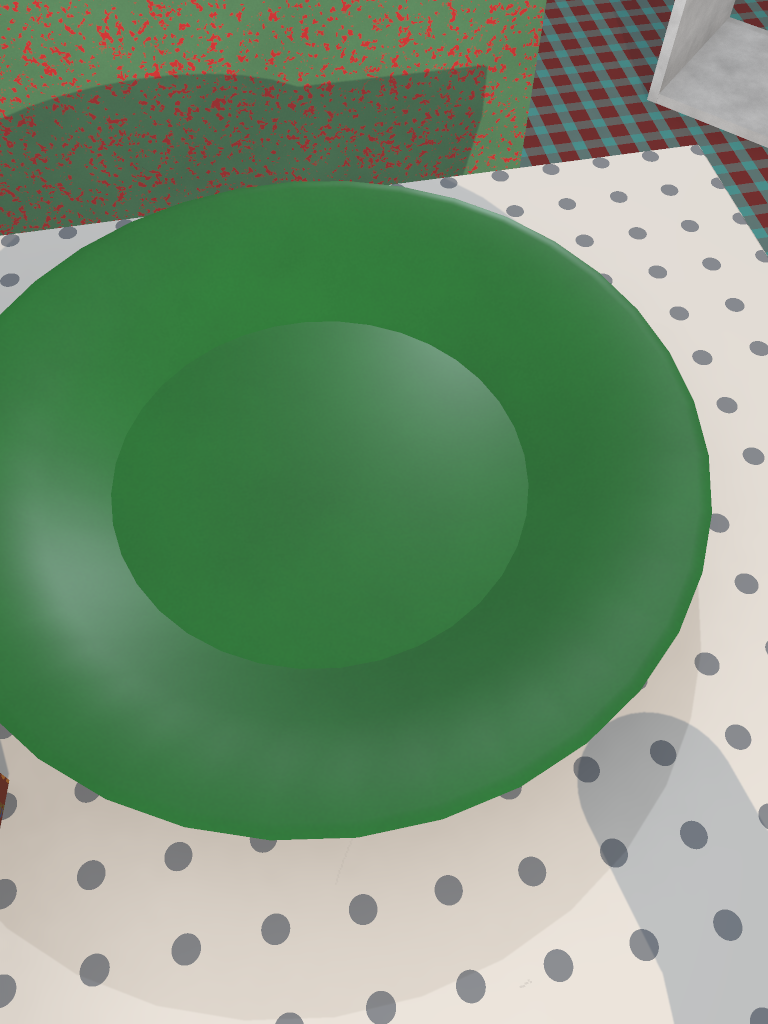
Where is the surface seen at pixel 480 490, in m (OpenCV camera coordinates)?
(0.024, -0.005, 0.223)

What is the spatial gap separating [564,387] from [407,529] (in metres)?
0.057

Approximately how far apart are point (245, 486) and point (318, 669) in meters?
0.052

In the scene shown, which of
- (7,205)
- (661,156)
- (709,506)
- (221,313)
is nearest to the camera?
(709,506)

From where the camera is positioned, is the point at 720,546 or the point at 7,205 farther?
the point at 7,205

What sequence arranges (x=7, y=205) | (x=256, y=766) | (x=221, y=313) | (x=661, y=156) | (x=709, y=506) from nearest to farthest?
(x=256, y=766) < (x=709, y=506) < (x=221, y=313) < (x=661, y=156) < (x=7, y=205)

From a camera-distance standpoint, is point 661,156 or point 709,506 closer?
point 709,506

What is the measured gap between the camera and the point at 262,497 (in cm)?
22.2

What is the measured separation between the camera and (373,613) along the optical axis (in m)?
0.205

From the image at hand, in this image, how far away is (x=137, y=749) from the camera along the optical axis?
0.176 metres

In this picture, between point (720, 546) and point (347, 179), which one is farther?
point (347, 179)

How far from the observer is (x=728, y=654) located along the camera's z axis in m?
0.205

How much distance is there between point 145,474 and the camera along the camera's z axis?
0.225 metres

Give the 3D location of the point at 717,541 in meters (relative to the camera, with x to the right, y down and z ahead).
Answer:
(0.082, 0.007, 0.221)

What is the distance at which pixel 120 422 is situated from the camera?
23.2cm

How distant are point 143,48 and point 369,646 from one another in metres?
0.346

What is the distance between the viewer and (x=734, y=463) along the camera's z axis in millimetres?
233

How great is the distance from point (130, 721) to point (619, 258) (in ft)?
0.638

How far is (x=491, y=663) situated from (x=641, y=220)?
0.537 feet

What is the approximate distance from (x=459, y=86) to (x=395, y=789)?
408 mm

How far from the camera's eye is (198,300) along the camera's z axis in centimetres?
24.9

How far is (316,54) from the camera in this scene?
438 millimetres

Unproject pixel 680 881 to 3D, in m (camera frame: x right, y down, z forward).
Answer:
(0.059, 0.074, 0.179)
